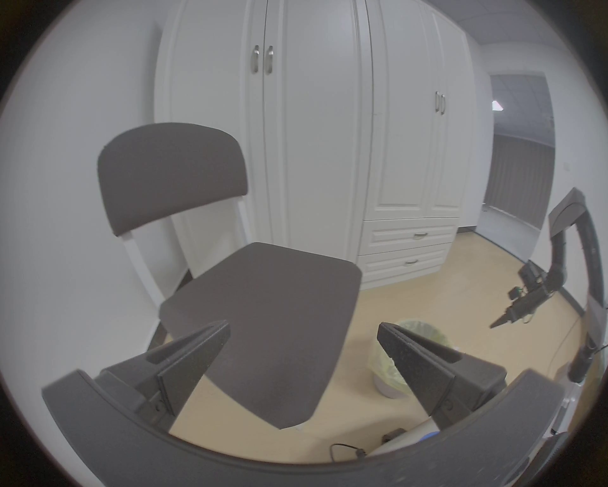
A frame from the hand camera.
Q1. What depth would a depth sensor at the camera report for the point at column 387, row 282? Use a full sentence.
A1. The point at column 387, row 282 has a depth from the camera of 94.9 cm.

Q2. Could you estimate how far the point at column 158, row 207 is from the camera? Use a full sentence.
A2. The camera sees the point at column 158, row 207 at a depth of 25.9 cm.

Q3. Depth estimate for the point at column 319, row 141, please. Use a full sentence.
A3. Relative to the camera, the point at column 319, row 141 sits at a depth of 52.0 cm.

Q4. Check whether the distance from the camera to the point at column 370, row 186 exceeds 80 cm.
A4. Nope

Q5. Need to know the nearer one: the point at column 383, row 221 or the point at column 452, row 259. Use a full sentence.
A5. Of the point at column 452, row 259 and the point at column 383, row 221, the one nearer the lens is the point at column 383, row 221.

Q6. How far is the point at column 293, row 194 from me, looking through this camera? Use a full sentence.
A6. The point at column 293, row 194 is at a depth of 59.5 cm.

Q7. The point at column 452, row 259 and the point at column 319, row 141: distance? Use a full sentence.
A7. A straight line from the point at column 452, row 259 to the point at column 319, row 141 would be 156.0 cm long.

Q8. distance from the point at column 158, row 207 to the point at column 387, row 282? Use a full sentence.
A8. The distance from the point at column 158, row 207 to the point at column 387, row 282 is 111.4 cm.

